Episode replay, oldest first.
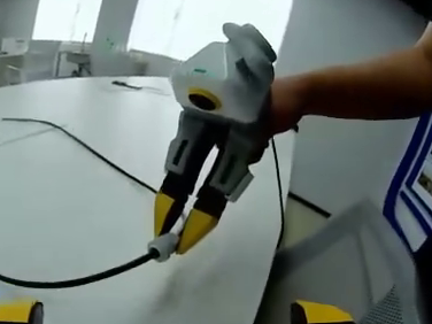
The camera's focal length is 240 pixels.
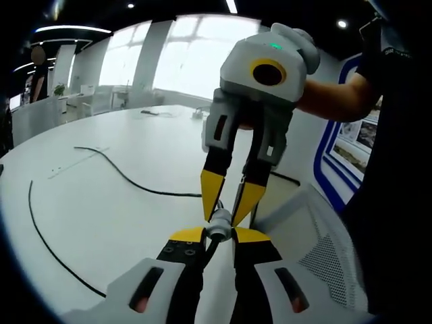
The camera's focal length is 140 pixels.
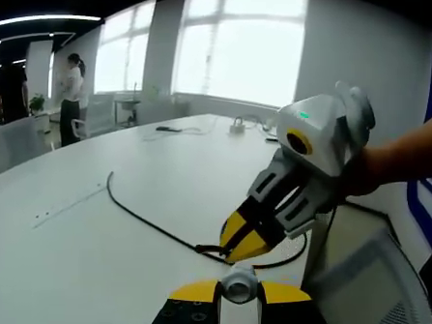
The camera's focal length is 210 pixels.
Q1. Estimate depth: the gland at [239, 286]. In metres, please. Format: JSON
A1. {"answer_m": 0.11}

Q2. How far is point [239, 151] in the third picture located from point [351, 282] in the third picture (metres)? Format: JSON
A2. {"answer_m": 0.84}

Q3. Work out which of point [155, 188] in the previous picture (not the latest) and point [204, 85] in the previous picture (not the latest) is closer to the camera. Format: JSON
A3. {"answer": "point [155, 188] in the previous picture (not the latest)"}

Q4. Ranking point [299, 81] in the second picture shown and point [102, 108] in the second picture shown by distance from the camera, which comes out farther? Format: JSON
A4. {"answer": "point [102, 108] in the second picture shown"}

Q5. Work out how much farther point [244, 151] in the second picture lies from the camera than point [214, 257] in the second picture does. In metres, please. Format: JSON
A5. {"answer_m": 0.59}

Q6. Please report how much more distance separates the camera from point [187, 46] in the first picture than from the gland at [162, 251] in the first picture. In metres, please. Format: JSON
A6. {"answer_m": 2.30}

